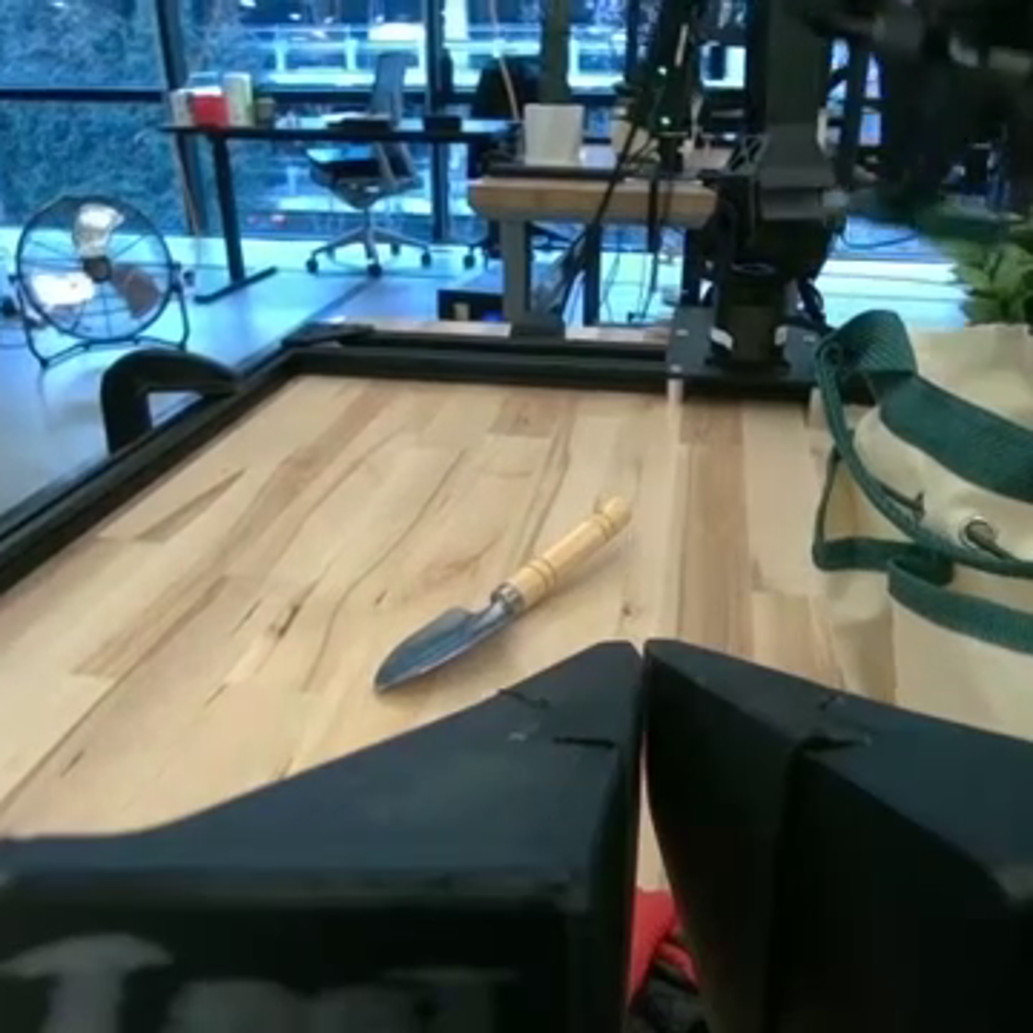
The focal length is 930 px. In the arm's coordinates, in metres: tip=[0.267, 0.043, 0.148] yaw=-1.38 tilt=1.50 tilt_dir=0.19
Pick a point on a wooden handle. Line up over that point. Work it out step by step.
Wooden handle: at (540, 575)
Spot straight below the gripper: below the image
Offset right in the image ≈ -0.019 m
Offset up in the image ≈ 0.306 m
Image right, in the arm's axes = (cos(yaw), sin(yaw)) = (cos(-1.38), sin(-1.38)) = (0.190, -0.982)
Image up, in the arm's axes = (-sin(yaw), cos(yaw)) = (0.982, 0.190)
Move = offset right × image right + offset up × image up = -0.019 × (0.190, -0.982) + 0.306 × (0.982, 0.190) = (0.297, 0.077) m
Goal = tip + move = (0.267, 0.043) + (0.297, 0.077) = (0.564, 0.120) m
Length of the move = √(0.297² + 0.077²) = 0.307 m
Already lined up (within 0.02 m)? 0.307 ≥ 0.02, so no
